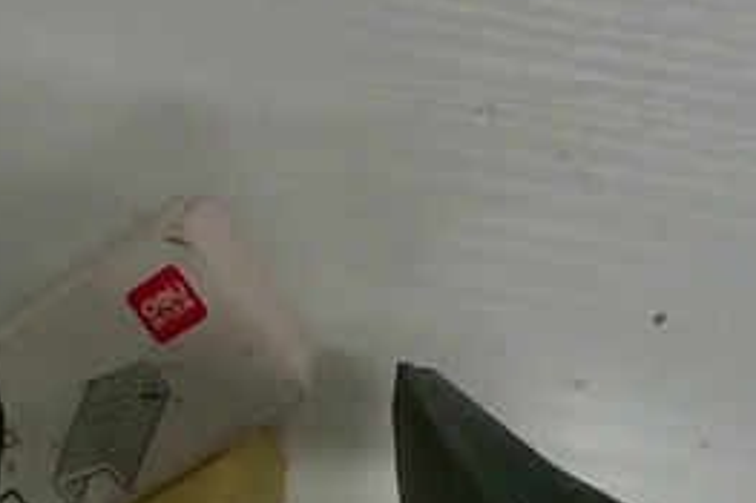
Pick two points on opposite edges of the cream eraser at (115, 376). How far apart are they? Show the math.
Real span ≈ 3.2 cm
Edges: (55, 285), (180, 474)
Span in the image = √((180 - 55)² + (474 - 285)²) = 227 px
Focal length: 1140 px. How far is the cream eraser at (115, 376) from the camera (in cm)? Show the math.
Depth = focal length · real span / span in the image = 1140 · 3.2 / 227 = 16.1 cm
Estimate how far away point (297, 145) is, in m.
0.155
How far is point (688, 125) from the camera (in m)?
0.150
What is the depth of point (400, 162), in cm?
15.5
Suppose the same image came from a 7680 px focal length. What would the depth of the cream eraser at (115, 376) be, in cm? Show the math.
Depth = focal length · real span / span in the image = 7680 · 3.2 / 227 = 108.3 cm
